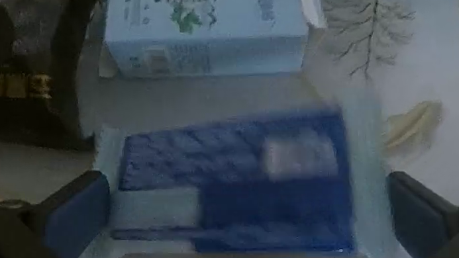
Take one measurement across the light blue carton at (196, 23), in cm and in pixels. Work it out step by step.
Real size: about 7.5 cm
Edge pixels: (106, 26), (324, 19)
Apparent size = sqrt((324 - 106)^2 + (26 - 19)^2) = 218 px
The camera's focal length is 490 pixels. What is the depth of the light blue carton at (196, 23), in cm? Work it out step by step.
Distance = focal length * real size / apparent size = 490 * 7.5 / 218 = 16.9 cm
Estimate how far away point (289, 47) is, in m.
0.172
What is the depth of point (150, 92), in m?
0.189
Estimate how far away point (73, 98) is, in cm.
16.5
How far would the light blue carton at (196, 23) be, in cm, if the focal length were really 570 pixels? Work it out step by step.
Distance = focal length * real size / apparent size = 570 * 7.5 / 218 = 19.6 cm
